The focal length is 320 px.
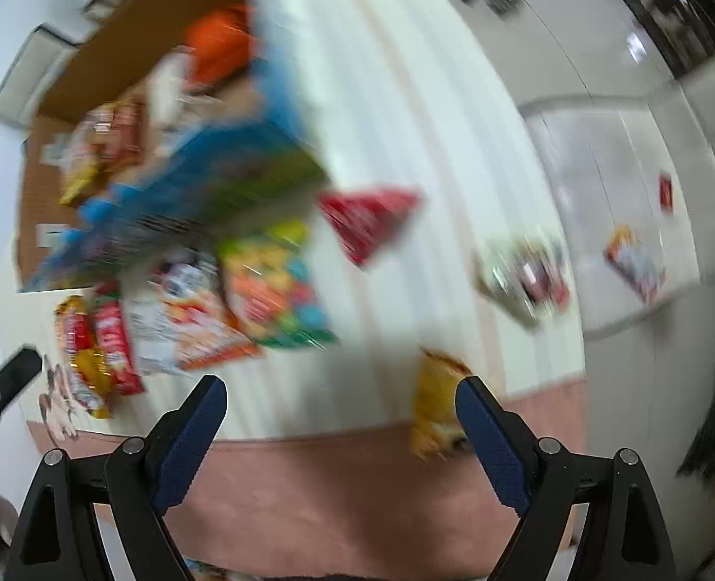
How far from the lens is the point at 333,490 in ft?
0.804

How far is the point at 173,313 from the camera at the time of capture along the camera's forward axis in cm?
25.9

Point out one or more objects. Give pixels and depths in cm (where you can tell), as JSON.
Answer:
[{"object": "yellow packet", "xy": [437, 401], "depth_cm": 20.0}, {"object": "white padded seat", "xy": [614, 149]}, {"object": "red triangular packet", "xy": [368, 221], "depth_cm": 21.1}, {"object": "box", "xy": [86, 78]}, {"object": "crumpled packet", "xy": [522, 273], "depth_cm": 19.0}]

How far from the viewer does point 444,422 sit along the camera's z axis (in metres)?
0.194

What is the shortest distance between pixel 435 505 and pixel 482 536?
72 millimetres

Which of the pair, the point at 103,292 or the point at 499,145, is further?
the point at 103,292

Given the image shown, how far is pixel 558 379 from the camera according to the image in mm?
201

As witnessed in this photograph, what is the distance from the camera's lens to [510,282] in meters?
0.197

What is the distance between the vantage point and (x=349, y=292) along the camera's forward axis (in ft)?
0.749

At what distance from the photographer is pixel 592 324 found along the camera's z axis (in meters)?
0.424

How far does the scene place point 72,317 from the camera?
0.881 feet

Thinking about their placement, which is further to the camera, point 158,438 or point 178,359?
point 178,359

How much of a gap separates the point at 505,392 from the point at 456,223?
0.426 feet

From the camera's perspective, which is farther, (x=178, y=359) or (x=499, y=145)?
(x=178, y=359)

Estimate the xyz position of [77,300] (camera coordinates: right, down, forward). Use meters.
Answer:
(-0.347, 0.012, 0.279)

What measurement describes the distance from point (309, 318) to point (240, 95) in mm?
204

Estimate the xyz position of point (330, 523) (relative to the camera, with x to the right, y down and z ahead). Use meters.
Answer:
(-0.024, 0.230, 0.249)

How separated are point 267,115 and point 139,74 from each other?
0.300m
